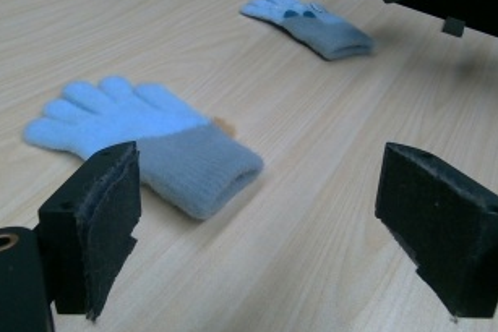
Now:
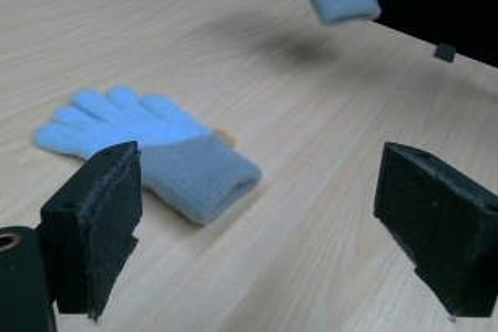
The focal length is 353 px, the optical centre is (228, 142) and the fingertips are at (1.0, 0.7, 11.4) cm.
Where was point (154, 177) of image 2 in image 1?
[150, 171]
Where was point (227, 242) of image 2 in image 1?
[230, 237]
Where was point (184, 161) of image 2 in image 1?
[181, 153]
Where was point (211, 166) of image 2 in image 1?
[210, 157]
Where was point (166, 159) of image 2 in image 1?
[162, 151]
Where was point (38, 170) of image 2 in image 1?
[29, 168]
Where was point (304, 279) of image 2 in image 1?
[311, 273]
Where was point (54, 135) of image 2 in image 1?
[44, 130]
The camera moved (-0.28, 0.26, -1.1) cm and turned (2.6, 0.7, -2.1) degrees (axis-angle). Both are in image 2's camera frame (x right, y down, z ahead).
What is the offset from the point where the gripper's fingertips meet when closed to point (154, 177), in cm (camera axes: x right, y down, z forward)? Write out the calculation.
Same point in image 1: (150, 171)
Lens distortion: small
Corrected for the turn = (150, 171) rotated by (-2.6, -0.7, 2.1) degrees = (144, 184)
Disparity in x = 144 − 154 = -10 px
Pixels from centre = 144 − 228 = -84 px
Depth = (focal length × move right − pixels from centre × move ahead) / disparity = (353 × (-0.28) − (-84) × (-1.1)) / (-10) = (-98.84 − 92.4) / (-10) = -191.24 / (-10) = 19.1 cm
Right of the camera = (x − centre x) × depth / focal length = (154 − 228) × 19.1 / 353 = -4.0 cm
Down from the camera = (y − centre y) × depth / focal length = (177 − 142) × 19.1 / 353 = 1.9 cm
Offset = (right, down, depth) − fingertips = (-4.0, 1.9, 19.1) − (1.0, 0.7, 11.4) = (-5.0, 1.2, 7.7) cm
Between the fingers? no
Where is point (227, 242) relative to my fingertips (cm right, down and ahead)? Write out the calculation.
Same point in image 1: (230, 237)
Lens distortion: small
Corrected for the turn = (230, 237) rotated by (-2.6, -0.7, 2.1) degrees = (222, 254)
Disparity in y = 254 − 242 = 12 px
Pixels from centre = 254 − 142 = 112 px
Depth = (focal length × move down − pixels from centre × move ahead) / disparity = (353 × 0.26 − 112 × (-1.1)) / 12 = (91.78 − (-123.2)) / 12 = 214.98 / 12 = 17.9 cm
Right of the camera = (x − centre x) × depth / focal length = (227 − 228) × 17.9 / 353 = -0.1 cm
Down from the camera = (y − centre y) × depth / focal length = (242 − 142) × 17.9 / 353 = 5.1 cm
Offset = (right, down, depth) − fingertips = (-0.1, 5.1, 17.9) − (1.0, 0.7, 11.4) = (-1.1, 4.4, 6.5) cm
Between the fingers? no
